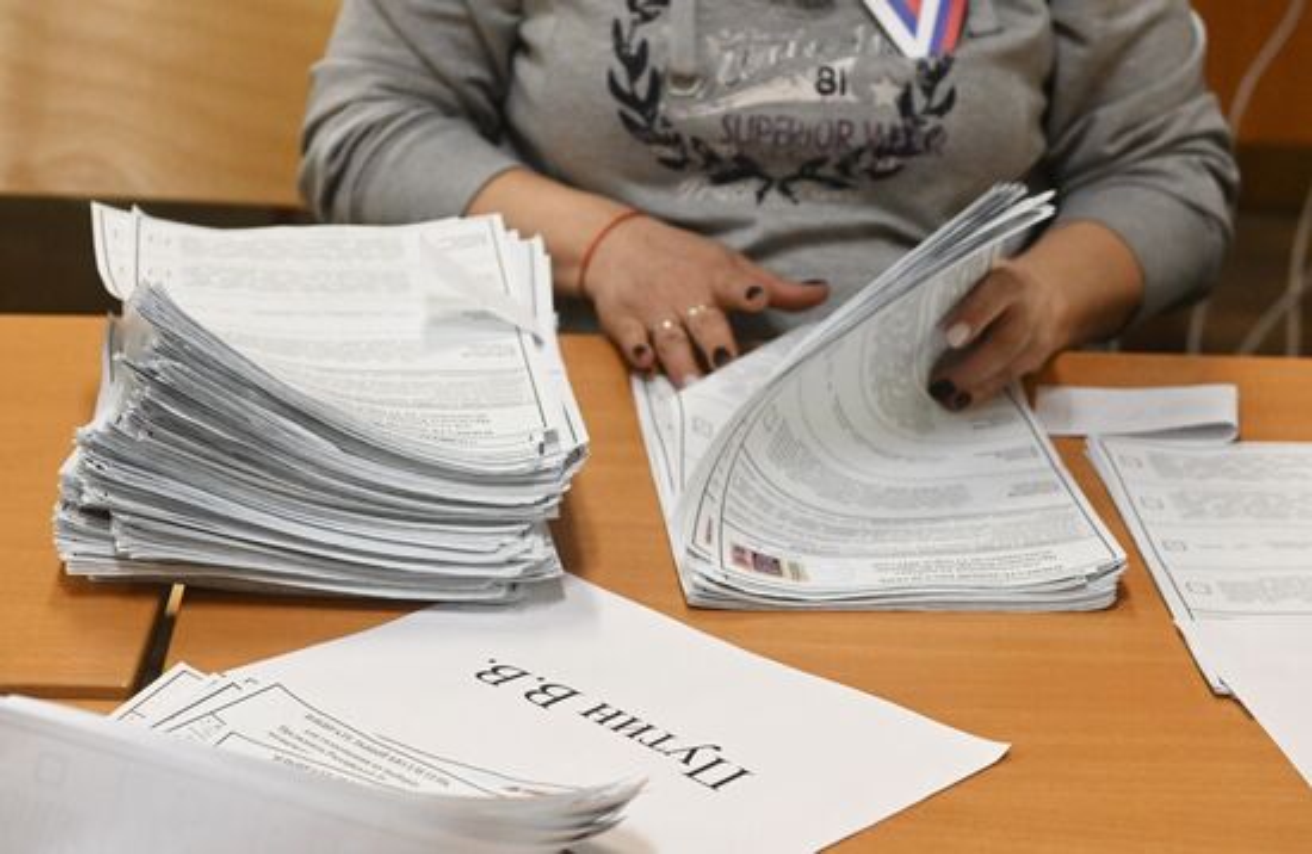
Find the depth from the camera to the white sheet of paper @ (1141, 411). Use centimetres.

Somewhere near 165.3 centimetres.

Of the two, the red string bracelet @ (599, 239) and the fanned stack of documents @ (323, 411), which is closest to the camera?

Closer: the fanned stack of documents

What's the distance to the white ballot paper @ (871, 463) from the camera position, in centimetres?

Estimated at 155.4 centimetres.

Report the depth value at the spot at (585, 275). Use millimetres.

The spot at (585, 275) sits about 1775 millimetres away.

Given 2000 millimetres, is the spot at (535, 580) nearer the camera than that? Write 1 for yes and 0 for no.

1

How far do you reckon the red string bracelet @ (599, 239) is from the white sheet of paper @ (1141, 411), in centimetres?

~34.3 centimetres

